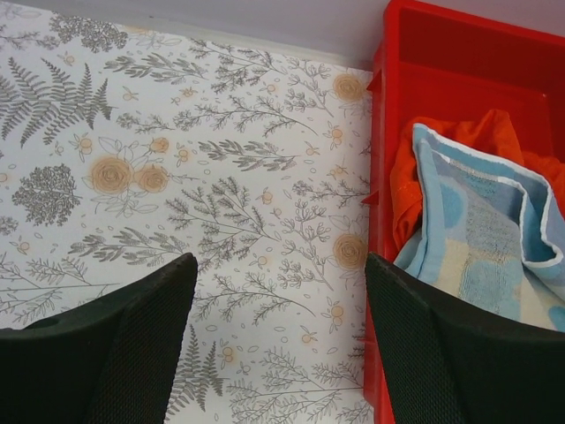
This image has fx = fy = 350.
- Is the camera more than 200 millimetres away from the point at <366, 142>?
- Yep.
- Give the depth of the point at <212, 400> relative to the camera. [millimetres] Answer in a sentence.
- The depth of the point at <212, 400> is 318 millimetres.
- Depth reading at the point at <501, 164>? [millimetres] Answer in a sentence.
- Relative to the camera, the point at <501, 164> sits at a depth of 347 millimetres.
